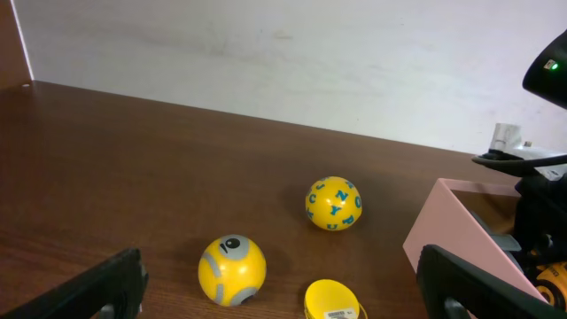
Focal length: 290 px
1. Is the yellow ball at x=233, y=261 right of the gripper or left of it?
left
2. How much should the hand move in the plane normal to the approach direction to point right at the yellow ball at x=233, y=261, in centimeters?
left 4.0 centimetres, then down 10.0 centimetres
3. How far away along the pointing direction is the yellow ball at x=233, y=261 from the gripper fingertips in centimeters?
roughly 9.8 centimetres
